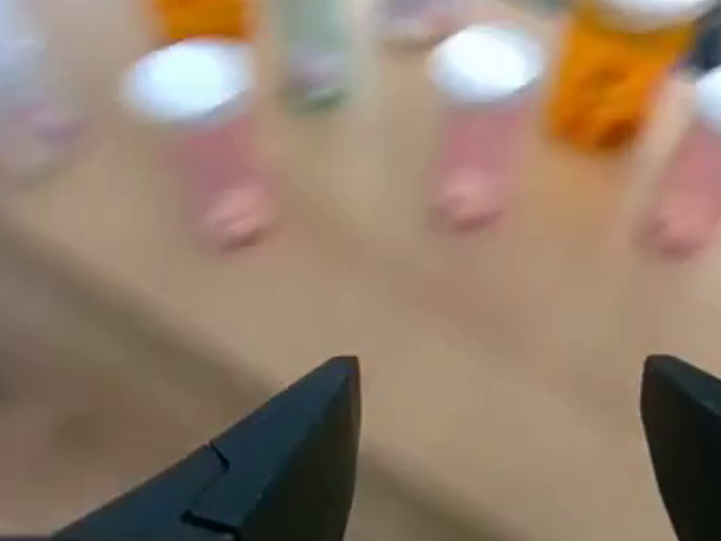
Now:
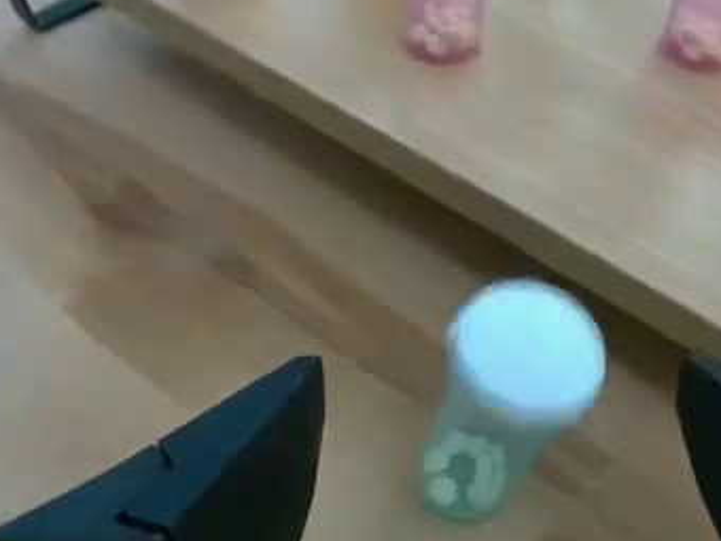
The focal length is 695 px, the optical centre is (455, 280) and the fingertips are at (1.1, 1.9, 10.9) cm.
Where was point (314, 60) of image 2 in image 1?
[131, 253]
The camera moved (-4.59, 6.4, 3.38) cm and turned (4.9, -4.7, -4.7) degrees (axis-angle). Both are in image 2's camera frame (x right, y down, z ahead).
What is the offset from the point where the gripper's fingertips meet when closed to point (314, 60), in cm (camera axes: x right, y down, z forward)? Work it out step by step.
Same point in image 1: (131, 253)
Lens distortion: small
Corrected for the turn = (131, 253) rotated by (-4.9, 4.7, 4.7) degrees = (199, 289)
Disparity in y = 289 - 60 = 229 px
Pixels from centre = 289 - 280 = 9 px
Depth = (focal length * move down - pixels from centre * move ahead) / disparity = (695 * 6.4 - 9 * 3.38) / 229 = (4448 - 30.42) / 229 = 4417.58 / 229 = 19.3 cm
Right of the camera = (x - centre x) * depth / focal length = (314 - 455) * 19.3 / 695 = -3.9 cm
Down from the camera = (y - centre y) * depth / focal length = (60 - 280) * 19.3 / 695 = -6.1 cm
Offset = (right, down, depth) - fingertips = (-3.9, -6.1, 19.3) - (1.1, 1.9, 10.9) = (-5.0, -8.0, 8.4) cm
Between the fingers? no
